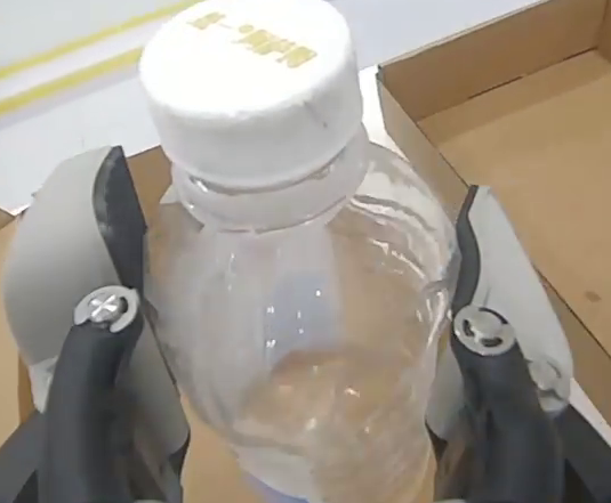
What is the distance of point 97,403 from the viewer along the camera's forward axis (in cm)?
8.3

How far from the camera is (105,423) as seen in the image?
0.081 metres

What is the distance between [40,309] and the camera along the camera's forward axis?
0.104 meters

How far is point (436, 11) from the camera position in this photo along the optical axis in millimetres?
1956

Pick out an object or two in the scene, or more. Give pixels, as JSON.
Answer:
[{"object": "clear plastic bottle", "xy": [292, 297]}]

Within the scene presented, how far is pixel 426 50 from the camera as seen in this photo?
401mm

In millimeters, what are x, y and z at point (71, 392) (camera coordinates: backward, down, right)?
(-83, 21, -35)

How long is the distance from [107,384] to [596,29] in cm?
49.6

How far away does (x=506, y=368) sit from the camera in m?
0.088

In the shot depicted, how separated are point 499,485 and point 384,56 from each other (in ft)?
6.335

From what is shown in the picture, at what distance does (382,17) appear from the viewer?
2.013 metres

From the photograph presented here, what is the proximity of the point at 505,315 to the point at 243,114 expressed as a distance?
0.059 metres

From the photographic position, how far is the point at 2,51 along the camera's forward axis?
2178 mm

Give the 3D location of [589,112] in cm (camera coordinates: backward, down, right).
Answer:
(-41.8, -10.8, 22.3)

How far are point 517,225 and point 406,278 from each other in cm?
28.7
